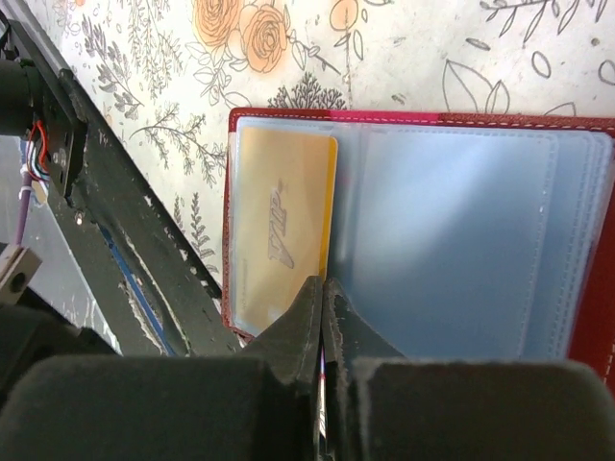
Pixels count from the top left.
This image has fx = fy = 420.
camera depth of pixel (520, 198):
0.107m
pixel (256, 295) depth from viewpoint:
0.180m
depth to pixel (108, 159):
0.296m
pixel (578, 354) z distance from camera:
0.101m
